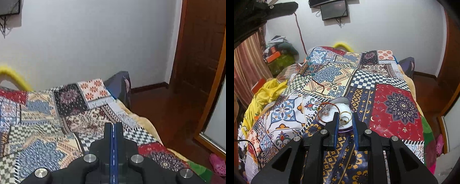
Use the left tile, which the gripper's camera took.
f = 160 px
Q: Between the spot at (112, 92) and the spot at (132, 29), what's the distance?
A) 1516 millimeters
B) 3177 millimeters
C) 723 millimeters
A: C) 723 millimeters
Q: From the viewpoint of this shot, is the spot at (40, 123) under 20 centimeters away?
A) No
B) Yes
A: A) No
